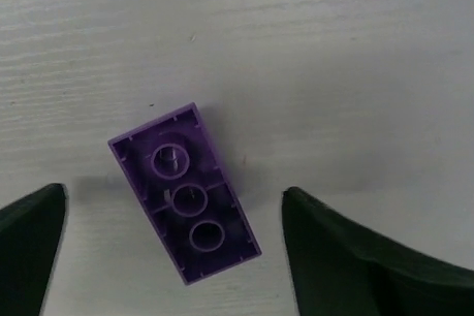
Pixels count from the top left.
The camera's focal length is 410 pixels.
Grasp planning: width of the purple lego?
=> Something like 1.2 inches.
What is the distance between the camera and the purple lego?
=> 5.6 inches or so.
